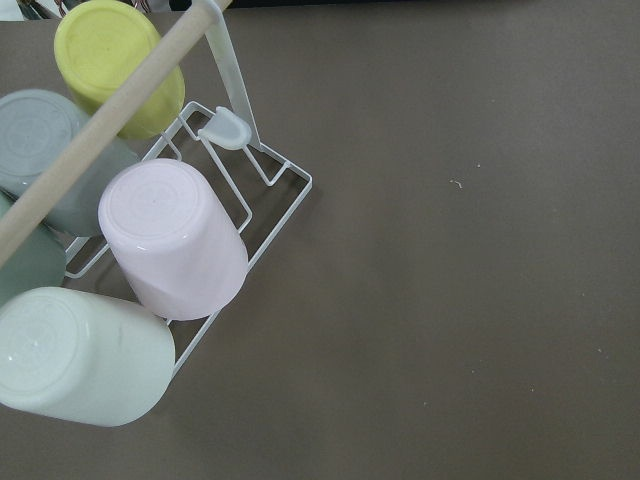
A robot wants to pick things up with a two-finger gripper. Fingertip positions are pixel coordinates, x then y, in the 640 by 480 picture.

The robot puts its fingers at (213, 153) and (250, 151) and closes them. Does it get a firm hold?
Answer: No

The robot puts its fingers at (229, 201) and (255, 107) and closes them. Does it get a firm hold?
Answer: Yes

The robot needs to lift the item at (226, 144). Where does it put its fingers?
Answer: [[191, 165], [270, 136]]

